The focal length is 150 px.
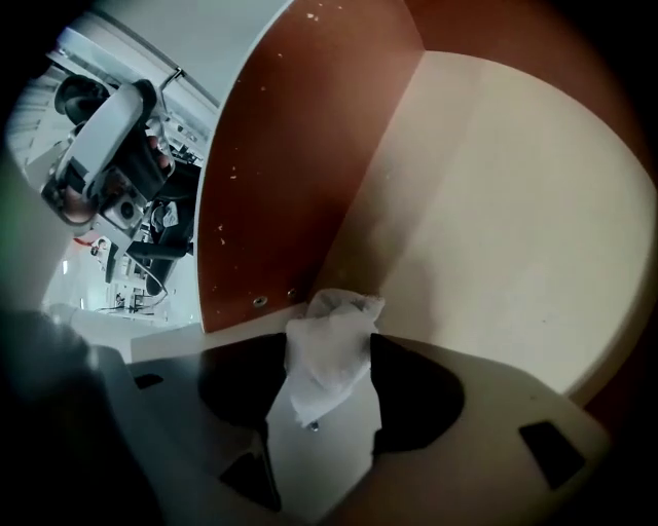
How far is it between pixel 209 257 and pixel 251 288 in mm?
40

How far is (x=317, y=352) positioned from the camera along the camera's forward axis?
0.291ft

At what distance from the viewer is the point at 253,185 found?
0.07 meters

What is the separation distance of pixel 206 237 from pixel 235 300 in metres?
0.05

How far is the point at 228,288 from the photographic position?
89mm

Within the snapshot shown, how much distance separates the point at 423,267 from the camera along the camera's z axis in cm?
9.8

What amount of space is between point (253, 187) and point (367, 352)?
4.60 inches

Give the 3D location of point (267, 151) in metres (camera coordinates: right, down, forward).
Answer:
(-0.028, -0.050, 0.060)

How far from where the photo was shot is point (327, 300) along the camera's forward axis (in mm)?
112

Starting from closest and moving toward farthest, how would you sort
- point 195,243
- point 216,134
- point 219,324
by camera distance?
point 216,134 → point 195,243 → point 219,324

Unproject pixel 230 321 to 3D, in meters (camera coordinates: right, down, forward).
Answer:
(-0.076, 0.047, 0.106)

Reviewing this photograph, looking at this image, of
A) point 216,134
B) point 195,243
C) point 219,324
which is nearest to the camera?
point 216,134

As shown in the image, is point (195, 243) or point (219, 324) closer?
point (195, 243)

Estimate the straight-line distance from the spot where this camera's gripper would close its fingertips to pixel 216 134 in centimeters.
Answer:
12.6

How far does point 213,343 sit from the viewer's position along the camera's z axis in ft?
0.30

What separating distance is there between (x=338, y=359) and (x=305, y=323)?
0.03 metres

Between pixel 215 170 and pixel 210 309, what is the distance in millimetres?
85

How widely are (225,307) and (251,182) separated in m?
0.09

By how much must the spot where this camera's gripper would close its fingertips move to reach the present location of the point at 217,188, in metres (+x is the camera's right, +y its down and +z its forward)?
(-0.041, -0.085, -0.051)

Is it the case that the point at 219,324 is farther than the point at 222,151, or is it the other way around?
the point at 219,324

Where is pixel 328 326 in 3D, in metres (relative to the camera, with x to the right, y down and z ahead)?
(0.000, 0.042, 0.097)

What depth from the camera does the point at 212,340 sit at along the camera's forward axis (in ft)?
0.30

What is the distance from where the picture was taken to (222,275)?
8.1 centimetres

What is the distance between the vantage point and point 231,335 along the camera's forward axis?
0.336 ft
